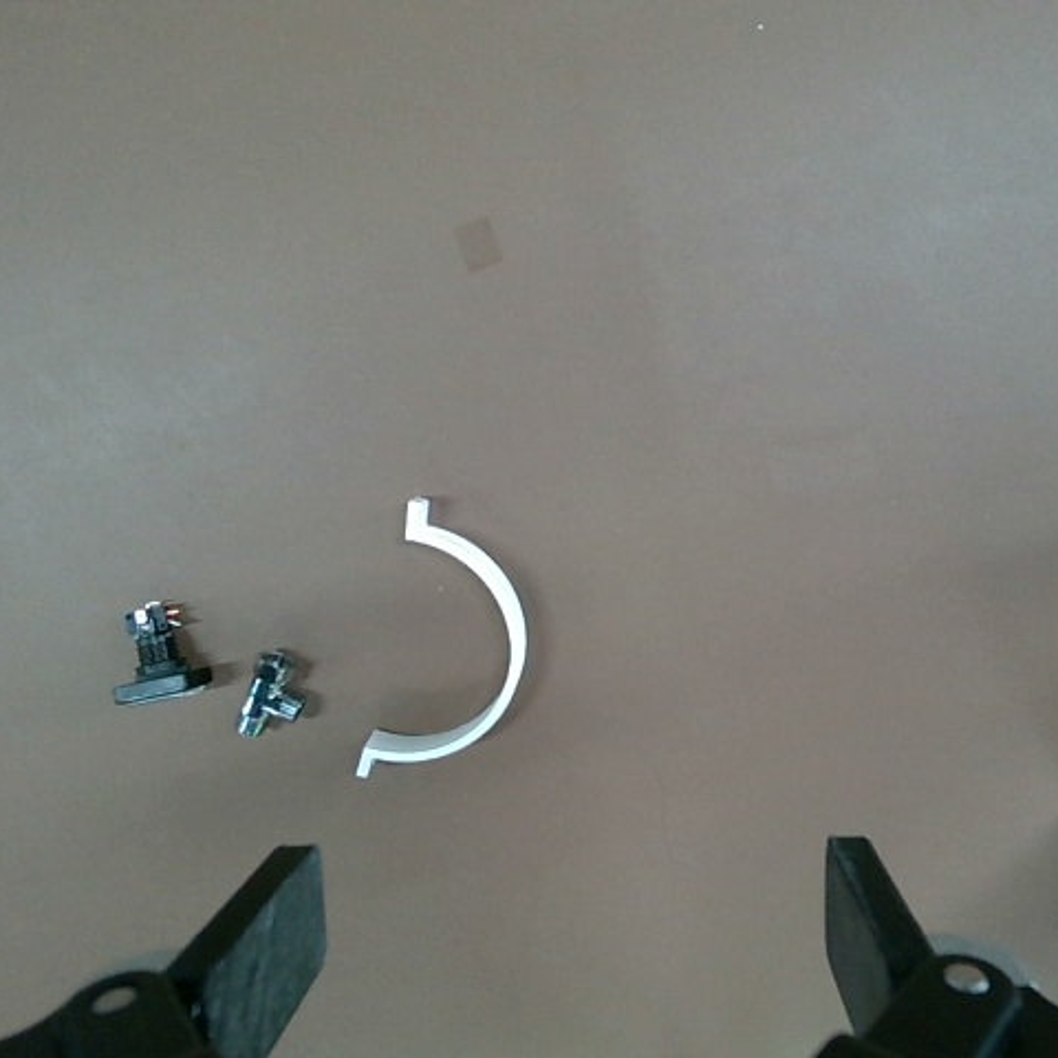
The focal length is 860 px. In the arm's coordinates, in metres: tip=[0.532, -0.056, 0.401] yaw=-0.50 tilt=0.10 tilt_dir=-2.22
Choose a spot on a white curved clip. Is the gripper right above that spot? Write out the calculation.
White curved clip: pixel (389, 748)
Where the gripper would land: (625, 521)
Gap right in the picture ~ -0.163 m
Gap up in the picture ~ -0.148 m
Picture right, in the arm's axes = (cos(yaw), sin(yaw)) = (cos(-0.50), sin(-0.50)) = (0.878, -0.479)
Picture up, in the arm's axes = (-sin(yaw), cos(yaw)) = (0.479, 0.878)
Move = gap right * picture right + gap up * picture up = -0.163 * (0.878, -0.479) + (-0.148) * (0.479, 0.878) = (-0.214, -0.052) m
Target = tip + move = (0.532, -0.056) + (-0.214, -0.052) = (0.318, -0.108) m
Distance to move = sqrt((-0.214)**2 + (-0.052)**2) = 0.220 m
Lined up (within 0.02 m)? 0.220 >= 0.02, so no
